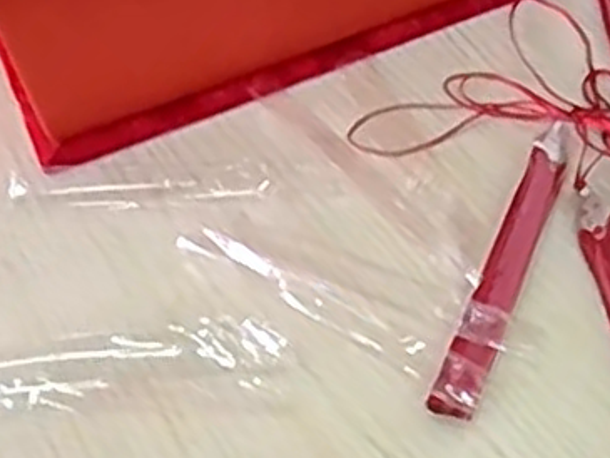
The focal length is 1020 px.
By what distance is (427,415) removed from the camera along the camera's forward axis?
29.7 cm

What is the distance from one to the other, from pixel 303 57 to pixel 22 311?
13.3 centimetres

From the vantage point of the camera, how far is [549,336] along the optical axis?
0.309 meters

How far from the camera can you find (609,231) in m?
0.319

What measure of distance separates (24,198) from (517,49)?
7.25 inches

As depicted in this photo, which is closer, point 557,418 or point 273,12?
point 557,418

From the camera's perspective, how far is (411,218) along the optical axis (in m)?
0.332

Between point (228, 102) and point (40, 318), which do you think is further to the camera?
point (228, 102)

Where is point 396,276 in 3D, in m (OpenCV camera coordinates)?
(0.029, 0.015, 0.321)

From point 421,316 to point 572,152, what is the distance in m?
0.080

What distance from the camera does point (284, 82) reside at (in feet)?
1.221

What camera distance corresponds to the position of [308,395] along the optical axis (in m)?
0.303

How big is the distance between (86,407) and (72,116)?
0.104 metres

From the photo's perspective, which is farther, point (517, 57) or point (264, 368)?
point (517, 57)

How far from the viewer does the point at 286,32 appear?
1.209ft

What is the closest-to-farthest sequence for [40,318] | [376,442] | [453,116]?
[376,442], [40,318], [453,116]

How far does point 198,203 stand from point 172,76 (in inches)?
1.93

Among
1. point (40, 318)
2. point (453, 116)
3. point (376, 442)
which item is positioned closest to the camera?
point (376, 442)

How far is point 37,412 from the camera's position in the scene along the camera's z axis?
1.010 feet

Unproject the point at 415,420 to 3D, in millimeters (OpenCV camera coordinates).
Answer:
(32, 56, 297)

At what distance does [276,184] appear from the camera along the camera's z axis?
346mm

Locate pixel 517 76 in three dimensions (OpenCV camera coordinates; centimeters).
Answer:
(7.7, -5.6, 36.8)

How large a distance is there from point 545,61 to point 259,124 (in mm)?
107
